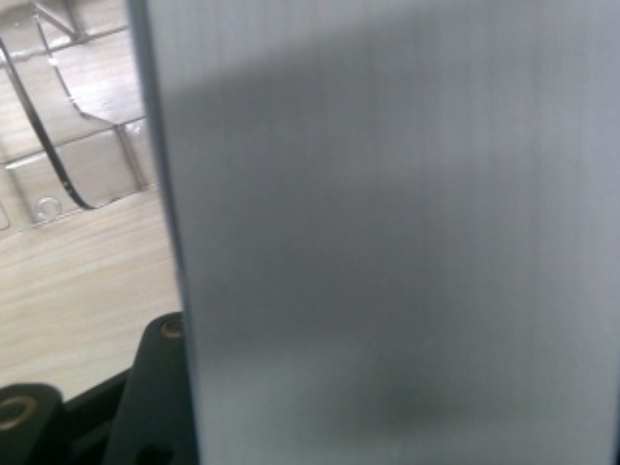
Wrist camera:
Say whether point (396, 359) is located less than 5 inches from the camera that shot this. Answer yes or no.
yes
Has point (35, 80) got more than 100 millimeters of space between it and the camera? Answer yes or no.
yes
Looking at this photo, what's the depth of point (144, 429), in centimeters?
6.0
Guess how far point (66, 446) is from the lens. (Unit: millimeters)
65
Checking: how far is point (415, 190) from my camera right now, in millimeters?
50
